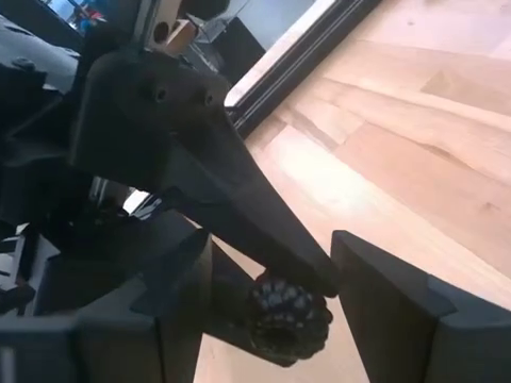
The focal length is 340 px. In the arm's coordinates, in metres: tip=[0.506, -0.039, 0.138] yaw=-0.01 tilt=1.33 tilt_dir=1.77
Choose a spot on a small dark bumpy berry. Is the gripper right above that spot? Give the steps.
Small dark bumpy berry: at (285, 312)
Where the gripper would land: (278, 246)
Gap right in the image ≈ 0.002 m
Gap up in the image ≈ -0.024 m
Image right, in the arm's axes = (cos(yaw), sin(yaw)) = (cos(-0.01), sin(-0.01)) = (1.000, -0.010)
Image up, in the arm's axes = (-sin(yaw), cos(yaw)) = (0.010, 1.000)
Move = gap right × image right + gap up × image up = 0.002 × (1.000, -0.010) + (-0.024) × (0.010, 1.000) = (0.002, -0.024) m
Goal = tip + move = (0.506, -0.039) + (0.002, -0.024) = (0.508, -0.063) m
Distance to move = √(0.002² + (-0.024)²) = 0.024 m
Lined up (within 0.02 m)? 0.024 ≥ 0.02, so no
